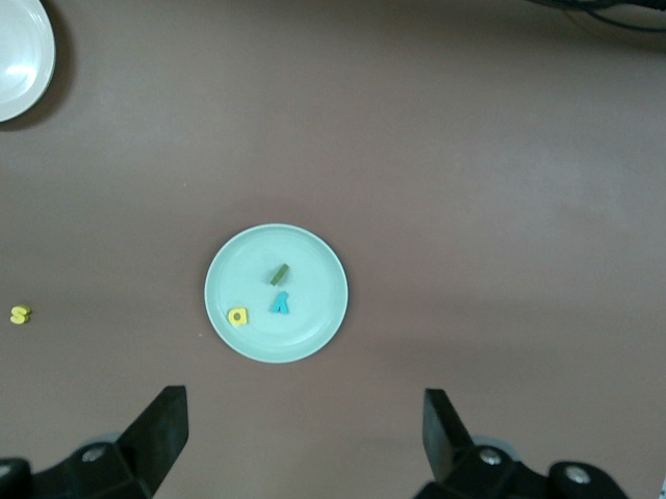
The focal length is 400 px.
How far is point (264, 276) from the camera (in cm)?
57.5
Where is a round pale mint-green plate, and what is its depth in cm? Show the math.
Pixel: (244, 267)
Edge pixels: (204, 293), (347, 293)
Span in the image = 347 - 204 = 143 px
Actual span: about 19.8 cm
Distance from the camera = focal length * actual span / span in the image = 400 * 19.8 / 143 = 55.4 cm
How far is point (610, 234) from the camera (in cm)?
60.0
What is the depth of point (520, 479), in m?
0.100
